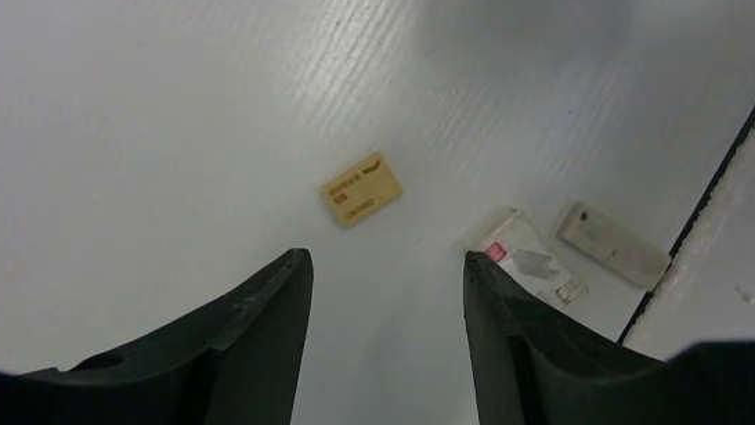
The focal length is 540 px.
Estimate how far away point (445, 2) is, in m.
0.245
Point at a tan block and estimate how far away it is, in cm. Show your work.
Location: (362, 190)
Edges: (329, 210), (391, 171)
Apparent span = sqrt((391 - 329)^2 + (210 - 171)^2) = 73 px
Physical span ≈ 3.3 cm
Distance = focal length * physical span / apparent span = 540 * 3.3 / 73 = 24.4 cm
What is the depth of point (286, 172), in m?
0.247
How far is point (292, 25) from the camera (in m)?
0.239
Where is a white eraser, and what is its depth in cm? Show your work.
Location: (610, 245)
Edges: (602, 265), (624, 228)
Apparent span = sqrt((624 - 602)^2 + (265 - 228)^2) = 43 px
Physical span ≈ 2.0 cm
Distance = focal length * physical span / apparent span = 540 * 2.0 / 43 = 25.1 cm
